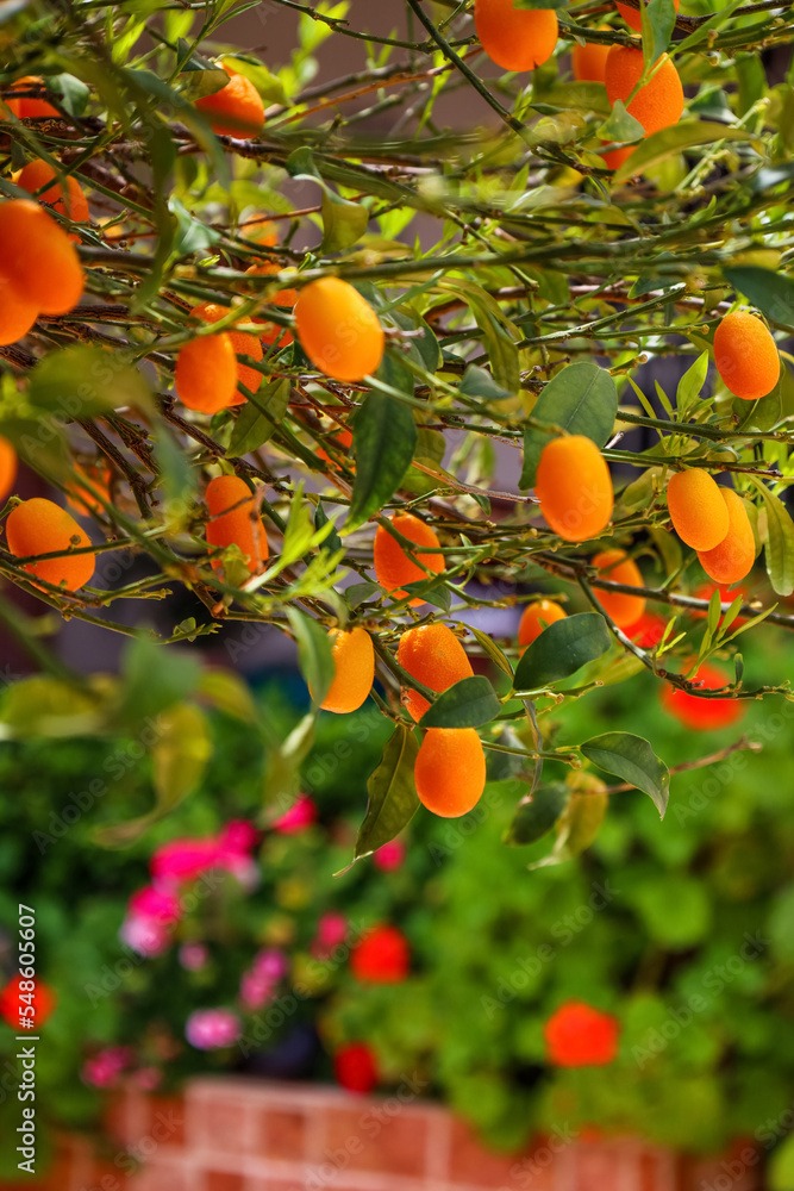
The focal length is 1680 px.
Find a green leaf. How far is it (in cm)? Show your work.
Position in the image: (389, 793)
Opposite edges: (338, 874), (408, 728)
Apparent span = sqrt((408 - 338)^2 + (874 - 728)^2) = 162 px
True span: about 6.4 cm
Distance = focal length * true span / apparent span = 1680 * 6.4 / 162 = 66.4 cm
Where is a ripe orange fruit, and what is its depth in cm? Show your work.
Position in the image: (574, 487)
Opposite edges: (566, 438), (583, 541)
Apparent span = sqrt((583 - 566)^2 + (541 - 438)^2) = 104 px
True span: about 3.8 cm
Distance = focal length * true span / apparent span = 1680 * 3.8 / 104 = 61.4 cm
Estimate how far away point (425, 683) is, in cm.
66.4
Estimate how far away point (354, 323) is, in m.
0.60
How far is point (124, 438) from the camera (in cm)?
69.7
